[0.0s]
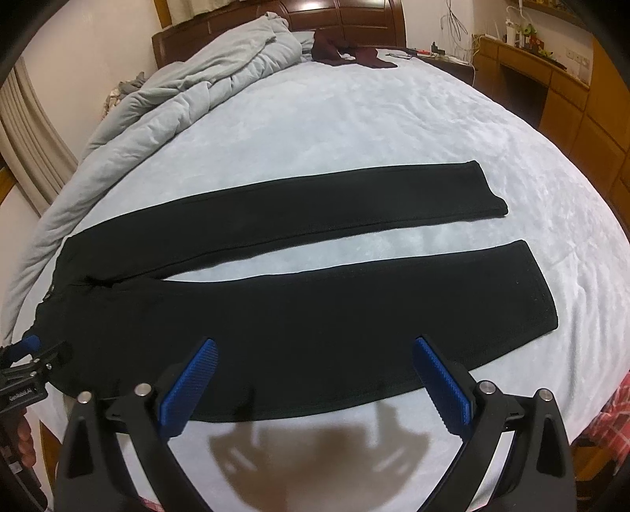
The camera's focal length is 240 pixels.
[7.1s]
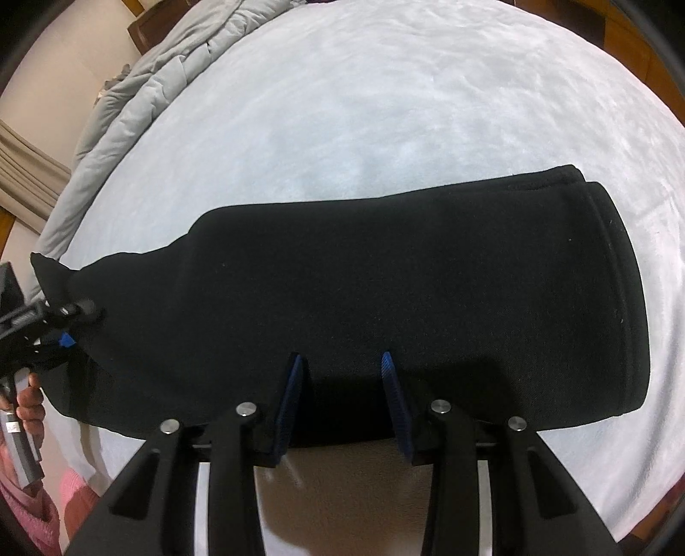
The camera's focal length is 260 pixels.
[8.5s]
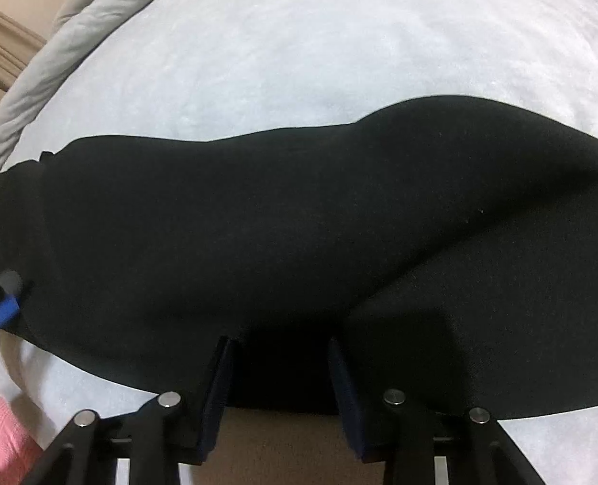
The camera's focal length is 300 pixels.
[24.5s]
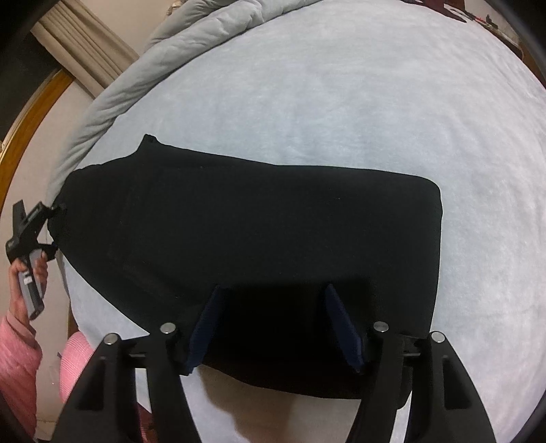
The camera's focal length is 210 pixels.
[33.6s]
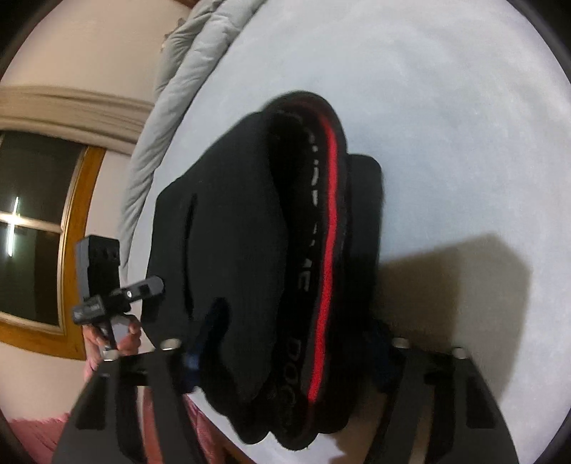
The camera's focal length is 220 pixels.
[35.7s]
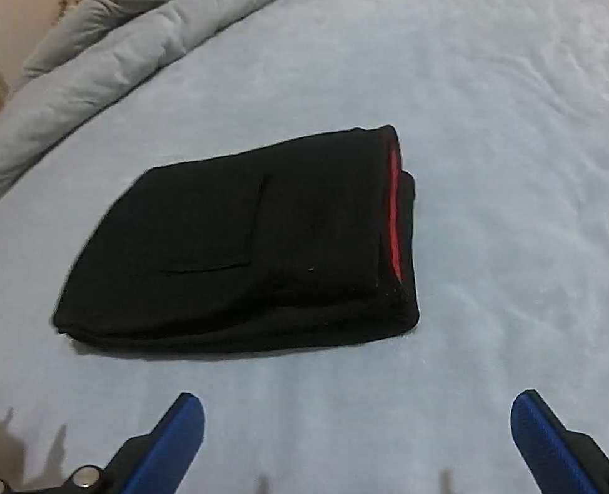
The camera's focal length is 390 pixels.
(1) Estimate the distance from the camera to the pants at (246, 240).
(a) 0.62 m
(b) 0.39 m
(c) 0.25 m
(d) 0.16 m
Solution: c
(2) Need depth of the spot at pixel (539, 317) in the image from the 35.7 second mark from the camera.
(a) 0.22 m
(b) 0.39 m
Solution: a
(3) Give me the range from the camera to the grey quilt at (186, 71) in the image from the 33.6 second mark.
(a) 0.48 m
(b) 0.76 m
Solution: a
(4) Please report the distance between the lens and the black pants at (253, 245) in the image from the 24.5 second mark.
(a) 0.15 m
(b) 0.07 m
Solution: a
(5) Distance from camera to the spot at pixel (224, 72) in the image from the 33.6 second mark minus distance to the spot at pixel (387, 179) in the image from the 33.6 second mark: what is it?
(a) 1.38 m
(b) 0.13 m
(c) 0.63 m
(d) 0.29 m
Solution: d
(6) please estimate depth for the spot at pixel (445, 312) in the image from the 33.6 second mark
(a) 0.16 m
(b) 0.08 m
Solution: b
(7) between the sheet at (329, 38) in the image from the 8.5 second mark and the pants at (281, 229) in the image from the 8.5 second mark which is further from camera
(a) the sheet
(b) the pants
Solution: a
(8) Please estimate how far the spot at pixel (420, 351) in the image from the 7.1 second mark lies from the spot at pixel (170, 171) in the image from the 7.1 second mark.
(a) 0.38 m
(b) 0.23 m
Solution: a
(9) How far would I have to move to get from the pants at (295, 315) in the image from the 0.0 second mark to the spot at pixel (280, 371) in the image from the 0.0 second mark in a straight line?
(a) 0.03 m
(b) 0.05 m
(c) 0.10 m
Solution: b
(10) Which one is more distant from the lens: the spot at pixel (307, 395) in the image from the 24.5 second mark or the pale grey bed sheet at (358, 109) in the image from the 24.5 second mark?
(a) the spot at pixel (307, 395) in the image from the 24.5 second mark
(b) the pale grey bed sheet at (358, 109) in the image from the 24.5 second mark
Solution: b
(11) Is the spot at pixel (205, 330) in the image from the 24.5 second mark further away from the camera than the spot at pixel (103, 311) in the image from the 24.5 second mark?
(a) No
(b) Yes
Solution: a
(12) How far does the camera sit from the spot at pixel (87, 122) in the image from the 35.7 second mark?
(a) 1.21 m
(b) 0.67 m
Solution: b
